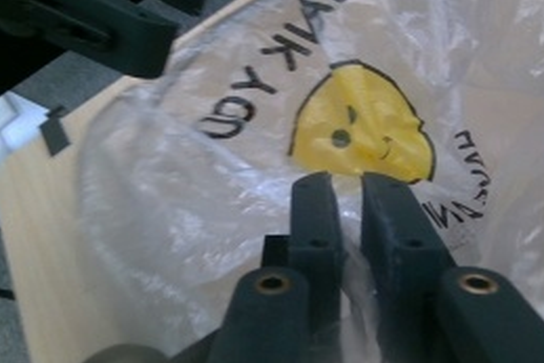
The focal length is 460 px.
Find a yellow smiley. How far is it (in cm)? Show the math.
Location: (362, 124)
Endpoints: (298, 113), (421, 125)
Apparent size = sqrt((421 - 298)^2 + (125 - 113)^2) = 124 px
Real size: about 4.7 cm
Depth = focal length * real size / apparent size = 460 * 4.7 / 124 = 17.4 cm
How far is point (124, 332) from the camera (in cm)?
30.7
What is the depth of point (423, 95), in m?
0.171
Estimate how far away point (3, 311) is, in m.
1.168
